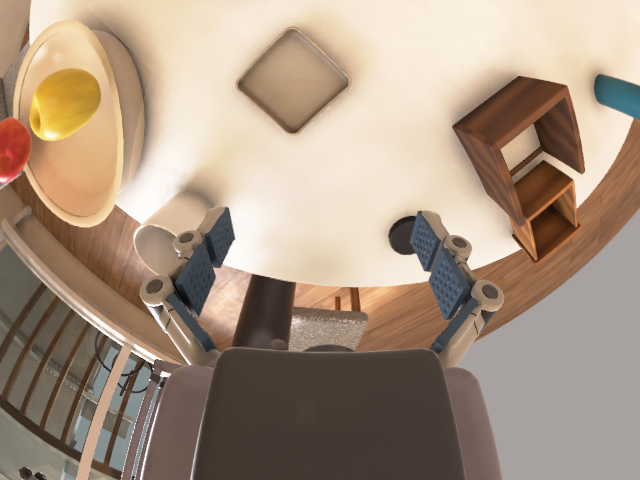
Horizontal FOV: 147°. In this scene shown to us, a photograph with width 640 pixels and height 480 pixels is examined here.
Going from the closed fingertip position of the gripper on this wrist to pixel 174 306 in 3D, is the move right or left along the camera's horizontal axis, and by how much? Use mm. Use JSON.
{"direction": "left", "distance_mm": 54}

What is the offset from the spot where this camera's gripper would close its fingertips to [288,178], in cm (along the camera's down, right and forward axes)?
(-6.5, -4.0, 15.5)

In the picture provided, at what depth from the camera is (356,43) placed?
19.8 centimetres

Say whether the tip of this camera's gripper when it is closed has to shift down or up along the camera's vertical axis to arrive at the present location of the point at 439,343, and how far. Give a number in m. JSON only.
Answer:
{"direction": "down", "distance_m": 0.042}

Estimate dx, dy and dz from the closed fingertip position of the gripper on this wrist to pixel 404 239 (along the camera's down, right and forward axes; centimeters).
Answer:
(0.9, 11.5, 19.0)

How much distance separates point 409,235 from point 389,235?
0.092 ft

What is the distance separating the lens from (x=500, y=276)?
1439mm

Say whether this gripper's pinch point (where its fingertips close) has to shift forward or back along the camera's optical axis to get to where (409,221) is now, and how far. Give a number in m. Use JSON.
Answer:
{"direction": "forward", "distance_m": 0.173}

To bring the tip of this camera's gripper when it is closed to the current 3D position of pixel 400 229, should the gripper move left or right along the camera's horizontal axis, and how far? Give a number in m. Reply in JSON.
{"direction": "right", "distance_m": 0.106}

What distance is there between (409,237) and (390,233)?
0.091 ft

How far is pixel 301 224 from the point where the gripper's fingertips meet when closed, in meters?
0.197

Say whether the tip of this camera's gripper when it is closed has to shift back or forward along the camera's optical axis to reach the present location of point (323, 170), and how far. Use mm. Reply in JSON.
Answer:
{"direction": "forward", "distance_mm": 148}

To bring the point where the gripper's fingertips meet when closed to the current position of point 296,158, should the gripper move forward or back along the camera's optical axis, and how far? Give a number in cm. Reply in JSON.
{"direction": "forward", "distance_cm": 14.0}

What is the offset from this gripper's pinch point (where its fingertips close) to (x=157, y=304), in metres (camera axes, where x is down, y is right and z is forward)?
(0.034, -0.063, -0.062)

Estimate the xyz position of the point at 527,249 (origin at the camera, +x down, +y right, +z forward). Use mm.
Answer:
(15, 318, 288)

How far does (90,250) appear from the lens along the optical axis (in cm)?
139.0

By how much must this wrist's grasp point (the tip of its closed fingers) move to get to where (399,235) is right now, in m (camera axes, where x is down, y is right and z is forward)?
(0.003, 0.106, 0.186)

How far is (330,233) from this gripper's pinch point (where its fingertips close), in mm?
203

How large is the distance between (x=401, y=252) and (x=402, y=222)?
0.050 m

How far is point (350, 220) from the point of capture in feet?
1.080
